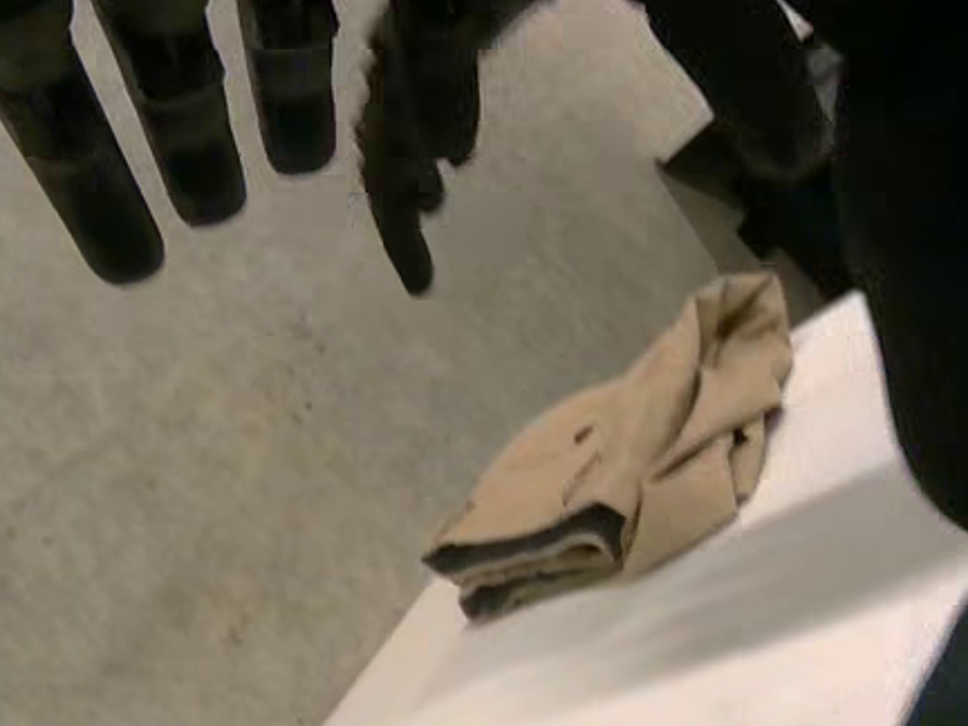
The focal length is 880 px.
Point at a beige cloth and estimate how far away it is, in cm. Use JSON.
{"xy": [646, 460], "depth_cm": 47.2}
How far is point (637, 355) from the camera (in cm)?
127.7
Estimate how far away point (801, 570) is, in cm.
35.4
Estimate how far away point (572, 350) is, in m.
1.185
